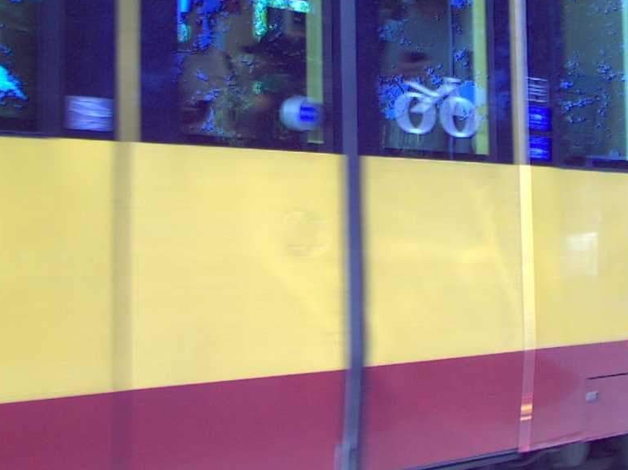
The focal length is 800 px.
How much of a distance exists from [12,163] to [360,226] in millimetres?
1111

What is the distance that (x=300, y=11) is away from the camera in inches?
97.2

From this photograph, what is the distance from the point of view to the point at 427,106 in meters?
3.05

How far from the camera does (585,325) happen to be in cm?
317

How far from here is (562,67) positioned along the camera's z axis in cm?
336

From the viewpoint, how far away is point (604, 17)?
3.46 metres

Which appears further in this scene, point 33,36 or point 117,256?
point 117,256

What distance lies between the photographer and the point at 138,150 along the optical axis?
220 cm

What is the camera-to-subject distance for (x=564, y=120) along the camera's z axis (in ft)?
10.4

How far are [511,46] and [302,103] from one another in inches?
38.7

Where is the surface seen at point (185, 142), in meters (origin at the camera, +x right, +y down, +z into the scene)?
(-0.37, -0.25, 2.27)

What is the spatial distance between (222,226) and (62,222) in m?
0.46

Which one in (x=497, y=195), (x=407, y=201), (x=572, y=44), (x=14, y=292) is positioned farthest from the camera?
(x=572, y=44)

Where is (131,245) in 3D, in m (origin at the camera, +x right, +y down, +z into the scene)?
(-0.50, 0.03, 2.16)

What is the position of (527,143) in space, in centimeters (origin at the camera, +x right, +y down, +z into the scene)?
(79, -33, 299)

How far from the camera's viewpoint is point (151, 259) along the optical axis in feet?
7.20

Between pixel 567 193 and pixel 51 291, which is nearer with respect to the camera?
pixel 51 291

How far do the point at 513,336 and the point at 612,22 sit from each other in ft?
4.63

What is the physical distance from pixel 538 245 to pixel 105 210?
1681mm

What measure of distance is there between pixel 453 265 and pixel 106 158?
4.18ft

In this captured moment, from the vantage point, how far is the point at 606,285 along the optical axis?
3245mm

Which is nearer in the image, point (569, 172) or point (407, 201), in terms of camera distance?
point (407, 201)

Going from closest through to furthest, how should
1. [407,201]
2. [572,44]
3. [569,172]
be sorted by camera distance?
[407,201] < [569,172] < [572,44]
